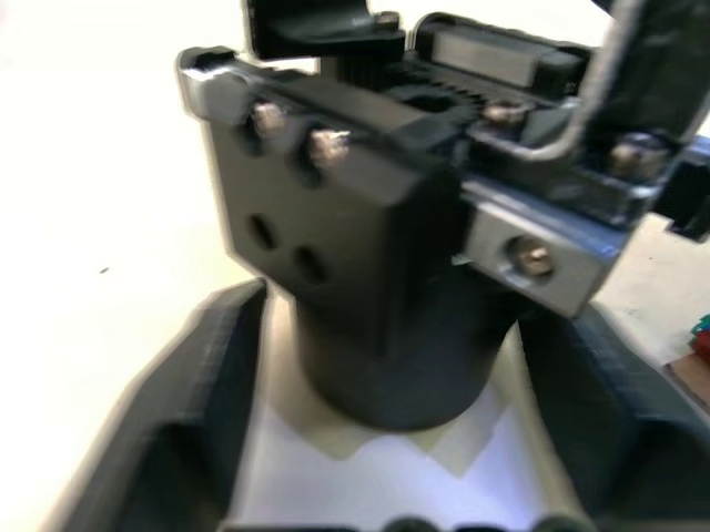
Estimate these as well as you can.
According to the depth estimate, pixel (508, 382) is 10.1 cm from the camera.
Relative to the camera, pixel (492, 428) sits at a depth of 9.3 cm.
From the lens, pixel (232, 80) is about 6.1 cm away.
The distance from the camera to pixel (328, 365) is 7.8 cm.
